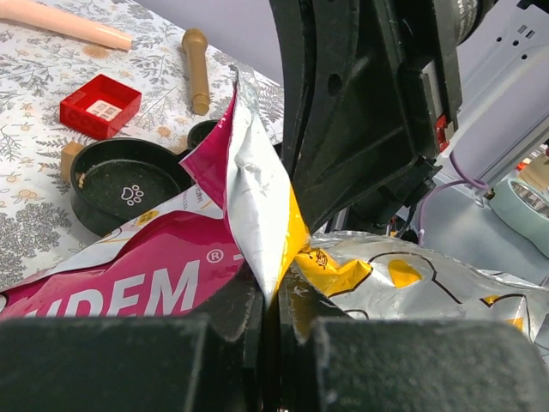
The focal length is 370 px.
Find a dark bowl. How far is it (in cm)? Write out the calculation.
Position in the image: (129, 175)
Edges: (71, 204), (168, 150)
Size in pixels = sqrt((168 - 71)^2 + (204 - 150)^2) = 111 px
Real size: about 12.7 cm
Distance = focal length * real size / size in pixels = 370 * 12.7 / 111 = 42.3 cm
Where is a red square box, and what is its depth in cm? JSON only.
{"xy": [102, 105], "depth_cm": 52.8}
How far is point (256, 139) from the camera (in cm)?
11.8
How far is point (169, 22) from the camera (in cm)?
79.3
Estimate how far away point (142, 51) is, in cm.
67.4
